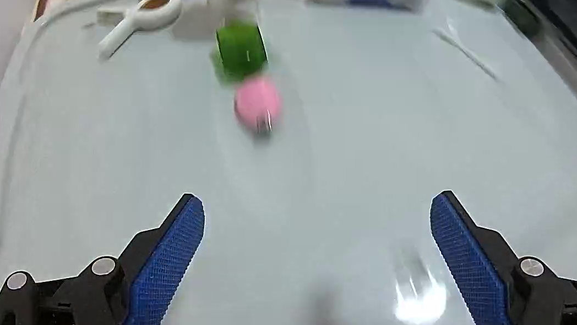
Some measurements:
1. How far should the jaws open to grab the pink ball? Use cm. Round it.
approximately 4 centimeters
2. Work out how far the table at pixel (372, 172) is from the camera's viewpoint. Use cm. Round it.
approximately 23 centimeters
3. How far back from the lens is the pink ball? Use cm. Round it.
approximately 25 centimeters
